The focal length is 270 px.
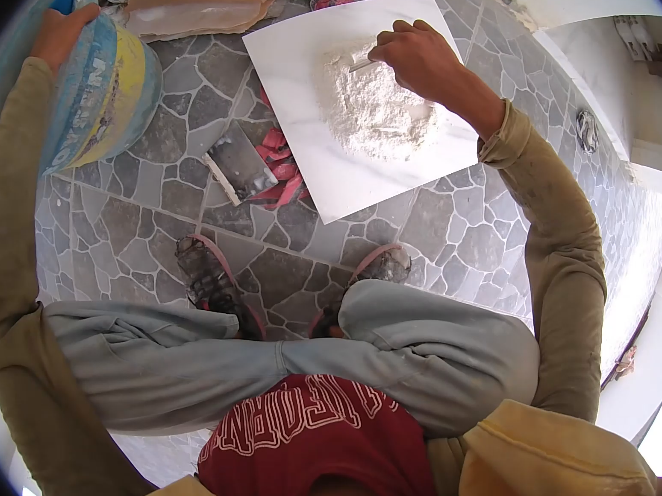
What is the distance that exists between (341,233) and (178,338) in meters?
0.359

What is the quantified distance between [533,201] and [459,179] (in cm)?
31.4

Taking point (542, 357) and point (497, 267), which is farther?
point (497, 267)

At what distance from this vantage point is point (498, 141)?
214mm

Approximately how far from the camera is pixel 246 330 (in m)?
0.487

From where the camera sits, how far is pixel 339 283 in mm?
570

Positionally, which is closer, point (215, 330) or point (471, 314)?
point (471, 314)

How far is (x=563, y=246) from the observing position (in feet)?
0.677

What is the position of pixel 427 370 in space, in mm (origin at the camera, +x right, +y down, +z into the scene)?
(88, 112, 211)

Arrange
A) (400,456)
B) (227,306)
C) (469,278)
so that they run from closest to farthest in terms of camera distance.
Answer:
1. (400,456)
2. (227,306)
3. (469,278)

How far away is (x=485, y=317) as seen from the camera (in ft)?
0.730

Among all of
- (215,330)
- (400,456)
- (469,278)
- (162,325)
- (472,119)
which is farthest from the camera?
(469,278)

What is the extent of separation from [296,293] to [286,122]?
34.9 centimetres

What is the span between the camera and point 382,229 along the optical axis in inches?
21.29

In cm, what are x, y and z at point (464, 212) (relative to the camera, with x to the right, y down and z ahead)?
(30.8, -8.3, 55.2)

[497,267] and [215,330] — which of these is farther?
[497,267]

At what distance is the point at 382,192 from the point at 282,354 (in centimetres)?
34.2

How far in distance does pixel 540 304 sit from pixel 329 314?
0.372 m

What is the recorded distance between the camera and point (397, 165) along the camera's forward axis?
1.536 ft

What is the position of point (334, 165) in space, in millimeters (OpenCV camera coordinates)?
(5, -147, 455)

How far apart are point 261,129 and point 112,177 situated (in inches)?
14.20

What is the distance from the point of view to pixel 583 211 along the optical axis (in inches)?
7.25

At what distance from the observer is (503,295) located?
65.7 centimetres
